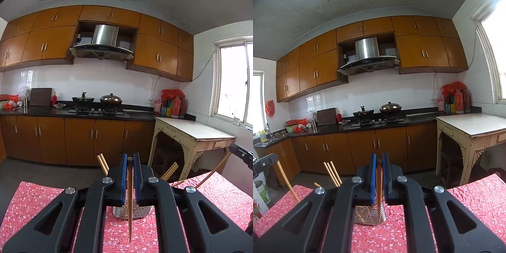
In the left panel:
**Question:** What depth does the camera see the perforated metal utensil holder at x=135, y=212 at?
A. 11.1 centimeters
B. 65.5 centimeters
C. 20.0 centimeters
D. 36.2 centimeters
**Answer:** D.

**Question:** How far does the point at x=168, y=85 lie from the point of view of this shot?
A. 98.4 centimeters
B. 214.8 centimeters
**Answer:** B.

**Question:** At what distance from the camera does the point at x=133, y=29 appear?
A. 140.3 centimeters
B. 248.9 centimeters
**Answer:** A.

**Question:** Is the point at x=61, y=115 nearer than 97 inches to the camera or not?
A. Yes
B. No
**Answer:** A.

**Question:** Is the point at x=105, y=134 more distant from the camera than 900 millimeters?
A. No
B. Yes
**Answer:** B.

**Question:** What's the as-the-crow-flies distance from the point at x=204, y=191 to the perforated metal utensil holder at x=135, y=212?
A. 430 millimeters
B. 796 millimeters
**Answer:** A.

